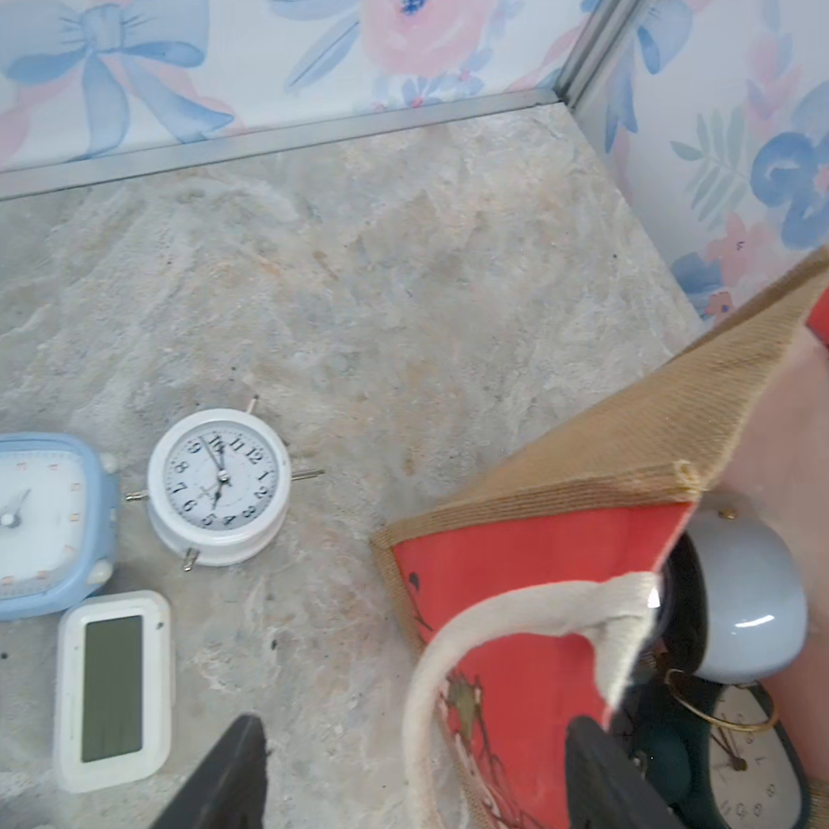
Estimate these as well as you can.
> Gripper yanks the round white clock at pixel (218, 467) sideways, camera view: which way does it go, left or right?
[A] right
[B] left
[A]
> Nudging the round white clock at pixel (218, 467) sideways with fingers on its right side in the camera's view: away from the gripper or toward the gripper?
[A] toward the gripper
[B] away from the gripper
[B]
> If the camera swivels sideways, in which direction, right or left, does the alarm clock at pixel (7, 546) get centred before it is lost?
[A] left
[B] right
[A]
